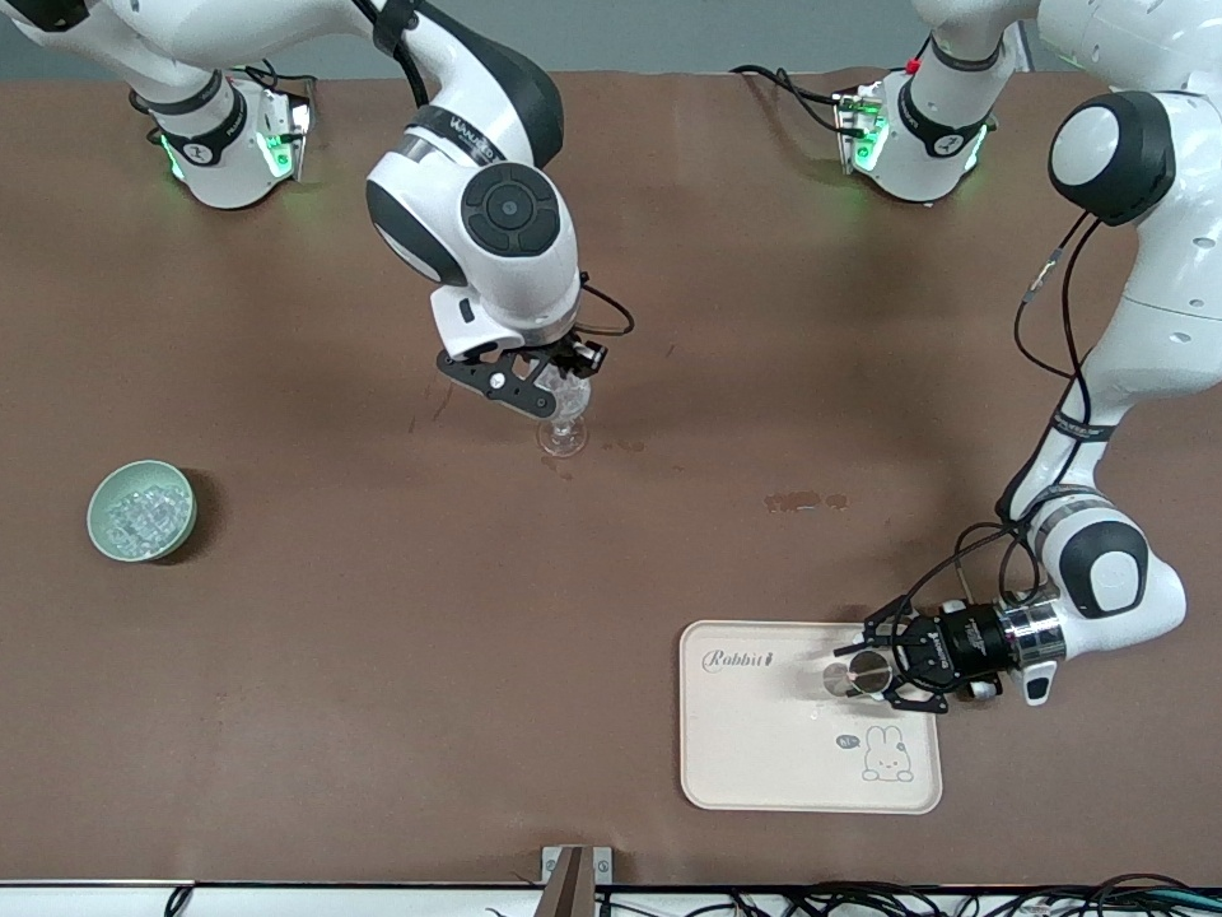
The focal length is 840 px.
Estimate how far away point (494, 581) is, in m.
1.085
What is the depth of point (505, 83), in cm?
62.7
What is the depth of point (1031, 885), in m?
0.949
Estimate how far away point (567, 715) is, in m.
1.027
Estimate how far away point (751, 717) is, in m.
1.015
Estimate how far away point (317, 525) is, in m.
1.120
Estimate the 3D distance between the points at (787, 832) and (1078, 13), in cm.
91.9
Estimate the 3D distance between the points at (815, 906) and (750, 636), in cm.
30.4
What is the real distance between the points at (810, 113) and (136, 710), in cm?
129.5
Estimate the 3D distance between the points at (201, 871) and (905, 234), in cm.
126.5
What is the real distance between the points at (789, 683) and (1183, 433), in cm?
64.9
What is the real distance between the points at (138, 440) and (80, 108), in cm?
61.7
